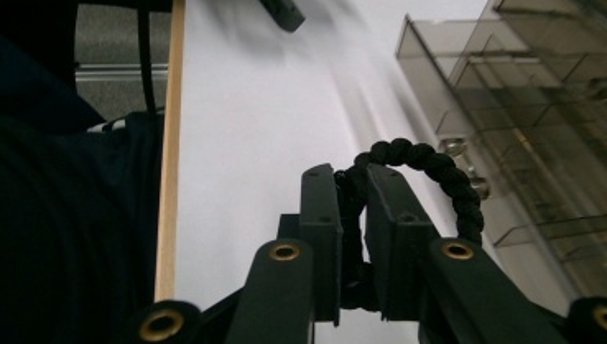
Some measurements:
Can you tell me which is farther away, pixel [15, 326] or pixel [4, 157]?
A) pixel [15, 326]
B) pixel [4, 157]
B
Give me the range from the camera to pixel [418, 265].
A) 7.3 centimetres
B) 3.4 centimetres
A
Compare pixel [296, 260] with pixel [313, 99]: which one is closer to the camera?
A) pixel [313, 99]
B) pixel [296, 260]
B
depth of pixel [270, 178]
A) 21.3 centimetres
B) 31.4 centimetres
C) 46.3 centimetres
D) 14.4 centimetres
A
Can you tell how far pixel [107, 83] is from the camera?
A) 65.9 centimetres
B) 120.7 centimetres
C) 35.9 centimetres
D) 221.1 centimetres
B
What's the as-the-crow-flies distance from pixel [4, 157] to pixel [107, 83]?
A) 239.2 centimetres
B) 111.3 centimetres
B
